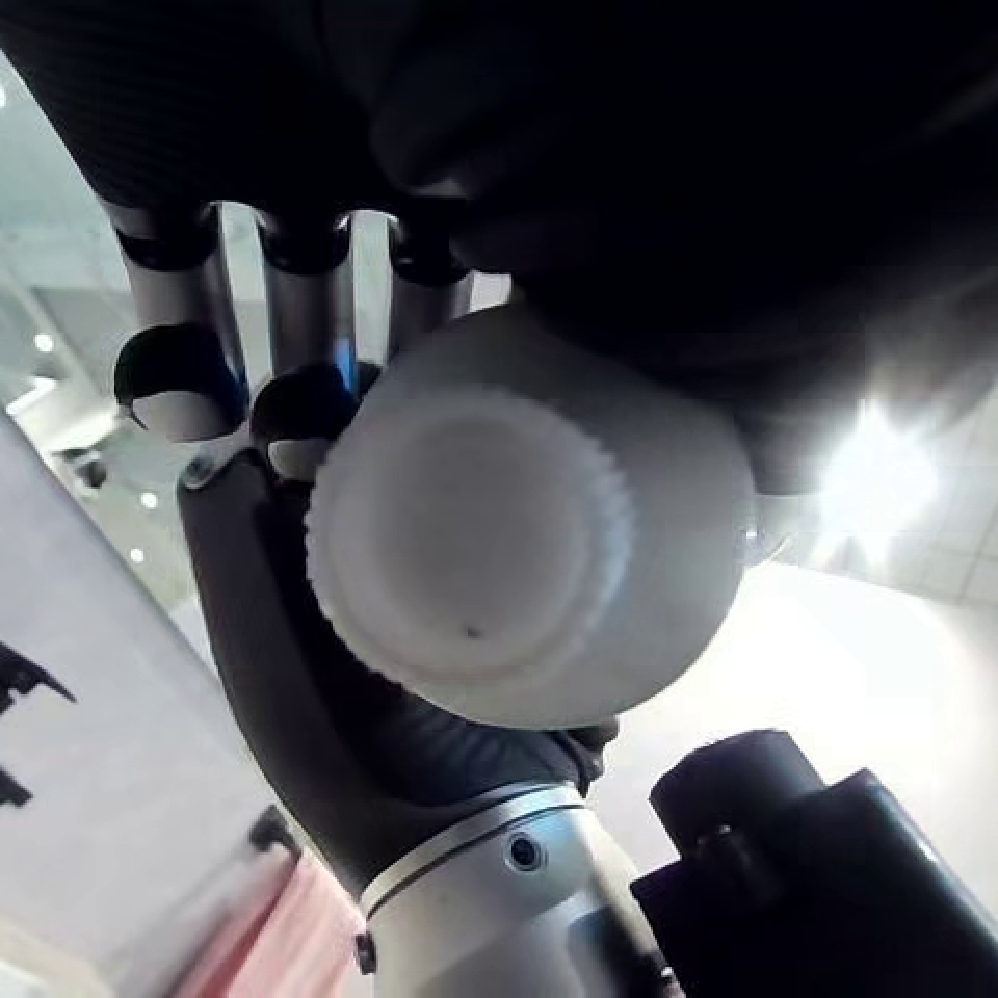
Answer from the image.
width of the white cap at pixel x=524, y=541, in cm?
4 cm.

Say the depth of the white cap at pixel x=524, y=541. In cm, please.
7 cm.

